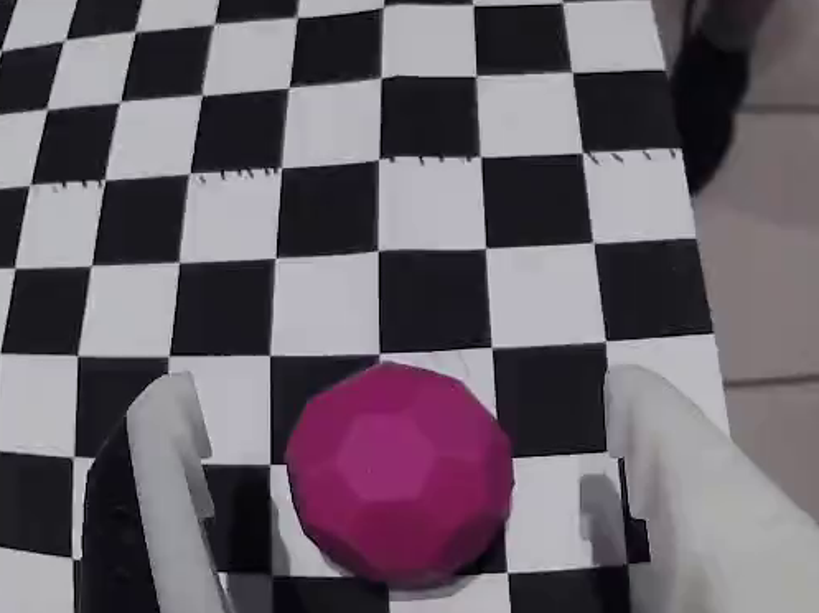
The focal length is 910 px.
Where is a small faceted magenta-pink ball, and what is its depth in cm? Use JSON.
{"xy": [396, 455], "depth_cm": 11.7}
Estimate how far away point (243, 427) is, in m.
0.150
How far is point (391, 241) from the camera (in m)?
0.168
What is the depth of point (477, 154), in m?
0.177
